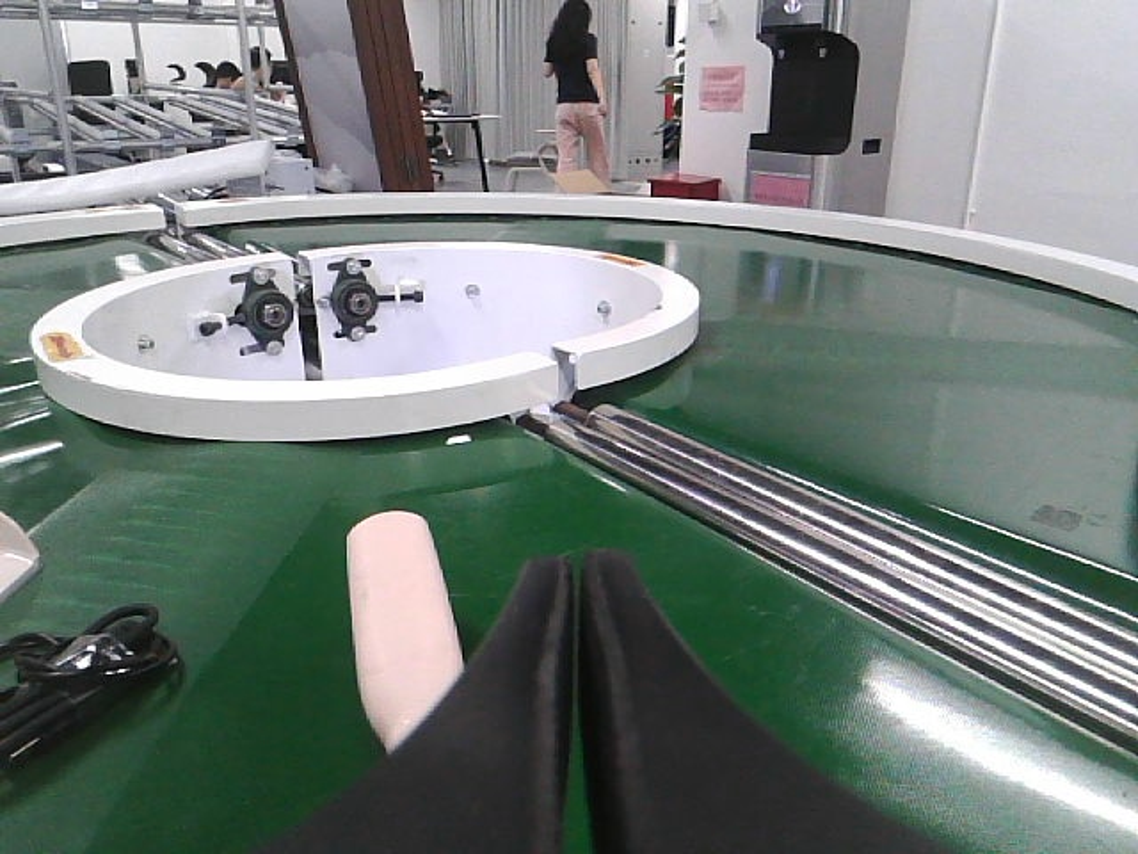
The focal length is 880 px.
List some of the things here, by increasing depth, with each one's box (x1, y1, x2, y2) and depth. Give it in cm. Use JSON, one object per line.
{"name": "pink cylindrical object", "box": [347, 511, 462, 751], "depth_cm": 32.3}
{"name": "black cable bundle", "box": [0, 603, 181, 770], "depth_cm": 35.6}
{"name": "metal rod", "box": [541, 420, 1138, 749], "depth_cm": 39.0}
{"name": "white roll", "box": [0, 141, 274, 215], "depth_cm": 191.6}

